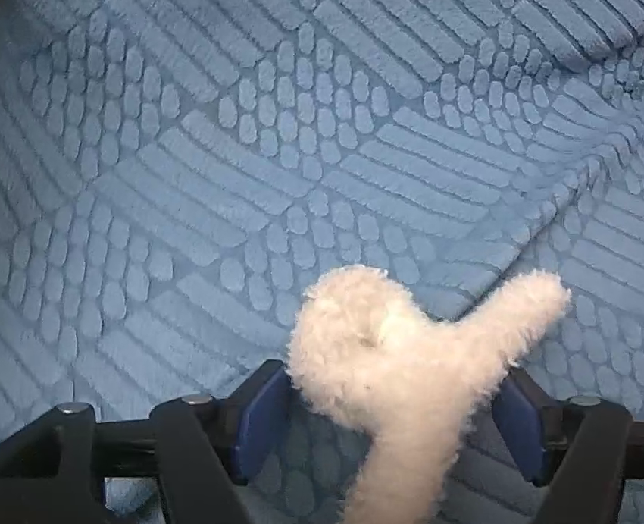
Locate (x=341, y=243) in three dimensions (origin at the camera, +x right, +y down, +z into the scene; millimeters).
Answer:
(7, -7, 203)

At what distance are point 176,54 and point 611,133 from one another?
0.664ft

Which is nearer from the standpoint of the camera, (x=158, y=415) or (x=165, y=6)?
(x=158, y=415)

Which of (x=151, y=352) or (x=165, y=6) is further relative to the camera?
(x=165, y=6)

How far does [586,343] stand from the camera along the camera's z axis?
18.0 centimetres

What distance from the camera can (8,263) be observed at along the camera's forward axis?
0.607ft

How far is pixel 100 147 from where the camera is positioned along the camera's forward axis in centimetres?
21.9

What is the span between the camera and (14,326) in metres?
0.174

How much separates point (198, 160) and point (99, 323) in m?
0.078

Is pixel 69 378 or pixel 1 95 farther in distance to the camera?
pixel 1 95

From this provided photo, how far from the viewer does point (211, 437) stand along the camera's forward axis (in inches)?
4.06

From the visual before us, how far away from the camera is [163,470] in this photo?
0.264ft

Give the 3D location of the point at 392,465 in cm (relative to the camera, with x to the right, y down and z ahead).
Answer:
(1.5, 4.6, 12.4)

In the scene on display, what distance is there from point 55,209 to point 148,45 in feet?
0.250

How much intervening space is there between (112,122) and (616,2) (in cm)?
23.5

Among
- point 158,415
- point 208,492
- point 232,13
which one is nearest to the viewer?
point 208,492

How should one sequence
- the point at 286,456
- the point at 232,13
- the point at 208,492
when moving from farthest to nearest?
1. the point at 232,13
2. the point at 286,456
3. the point at 208,492

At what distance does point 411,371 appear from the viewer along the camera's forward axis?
131mm

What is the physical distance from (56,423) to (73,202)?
137mm

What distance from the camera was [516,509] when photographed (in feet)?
0.481

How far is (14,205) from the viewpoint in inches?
7.60

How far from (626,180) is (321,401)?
0.179 m

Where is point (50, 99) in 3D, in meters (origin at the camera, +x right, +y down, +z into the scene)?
(-0.115, -0.065, 0.212)
